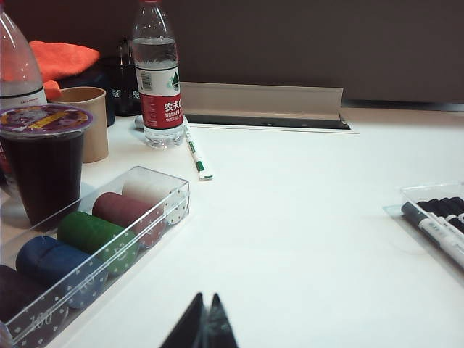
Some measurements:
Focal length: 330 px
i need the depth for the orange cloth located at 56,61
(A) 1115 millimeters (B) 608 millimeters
B
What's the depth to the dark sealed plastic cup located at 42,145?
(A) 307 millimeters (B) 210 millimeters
A
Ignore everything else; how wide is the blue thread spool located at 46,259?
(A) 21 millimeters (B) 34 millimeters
B
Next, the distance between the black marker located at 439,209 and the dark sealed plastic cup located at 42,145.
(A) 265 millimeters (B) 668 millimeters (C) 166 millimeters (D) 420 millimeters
D
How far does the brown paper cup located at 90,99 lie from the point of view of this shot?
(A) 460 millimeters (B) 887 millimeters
A
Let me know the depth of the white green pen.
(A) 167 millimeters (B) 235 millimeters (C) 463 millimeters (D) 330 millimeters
C
